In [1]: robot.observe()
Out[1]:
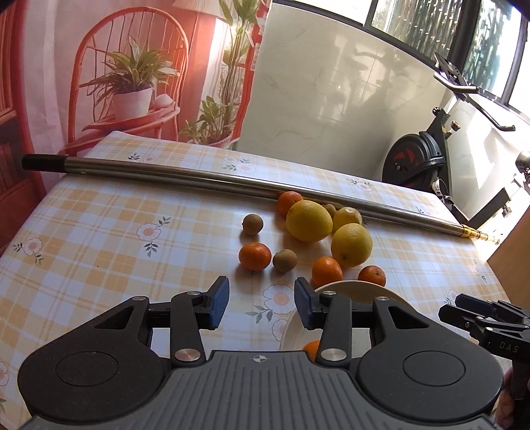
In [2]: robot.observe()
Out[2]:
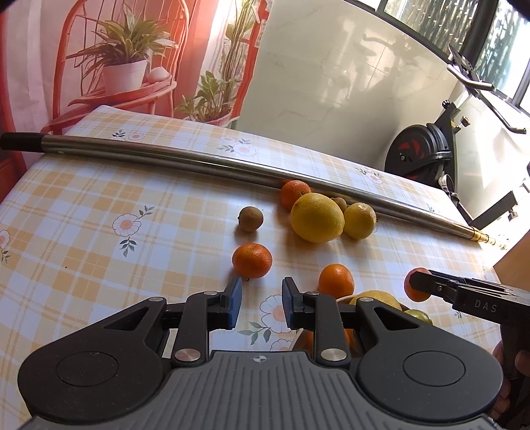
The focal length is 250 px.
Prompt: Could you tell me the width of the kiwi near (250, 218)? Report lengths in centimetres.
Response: A grasp on the kiwi near (250, 218) requires a jaw opening of about 2.7 centimeters.

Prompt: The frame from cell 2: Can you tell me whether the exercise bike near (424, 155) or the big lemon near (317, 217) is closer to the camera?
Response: Checking the exercise bike near (424, 155) against the big lemon near (317, 217), the one with less depth is the big lemon.

